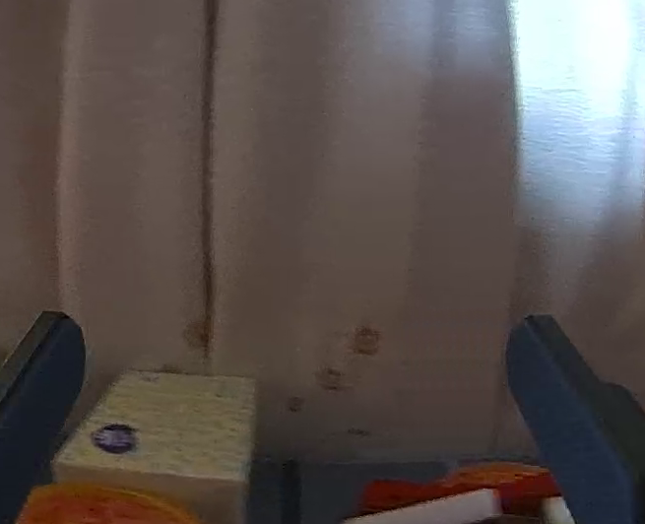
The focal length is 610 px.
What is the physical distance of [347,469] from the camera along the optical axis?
1.241 ft

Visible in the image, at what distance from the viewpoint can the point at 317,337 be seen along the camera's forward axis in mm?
376

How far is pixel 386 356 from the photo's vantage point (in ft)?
1.229

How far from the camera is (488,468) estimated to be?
12.45 inches

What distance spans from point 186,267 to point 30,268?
0.339 ft

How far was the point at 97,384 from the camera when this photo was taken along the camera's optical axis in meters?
0.377

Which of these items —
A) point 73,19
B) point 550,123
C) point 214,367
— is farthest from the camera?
point 214,367

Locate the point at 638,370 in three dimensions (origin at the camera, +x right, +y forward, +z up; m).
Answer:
(0.221, 0.384, -0.084)

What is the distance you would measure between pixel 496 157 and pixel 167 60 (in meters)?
0.199

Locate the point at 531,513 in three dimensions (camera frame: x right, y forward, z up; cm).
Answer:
(10.3, 27.3, -12.9)

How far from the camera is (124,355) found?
1.225 ft

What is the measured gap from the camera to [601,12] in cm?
33.5

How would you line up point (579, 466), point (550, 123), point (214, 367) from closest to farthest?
point (579, 466)
point (550, 123)
point (214, 367)

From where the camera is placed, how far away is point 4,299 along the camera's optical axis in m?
0.360

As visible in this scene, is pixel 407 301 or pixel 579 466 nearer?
pixel 579 466

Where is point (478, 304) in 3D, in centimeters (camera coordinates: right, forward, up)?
(9.4, 36.3, -2.8)

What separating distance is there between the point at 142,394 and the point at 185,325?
0.055 meters

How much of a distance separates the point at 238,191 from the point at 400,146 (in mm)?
97

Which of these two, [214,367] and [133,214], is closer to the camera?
[133,214]

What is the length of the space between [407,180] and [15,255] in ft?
0.812

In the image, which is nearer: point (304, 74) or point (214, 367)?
point (304, 74)

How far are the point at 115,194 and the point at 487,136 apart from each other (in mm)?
220

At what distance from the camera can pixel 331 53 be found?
1.079 ft
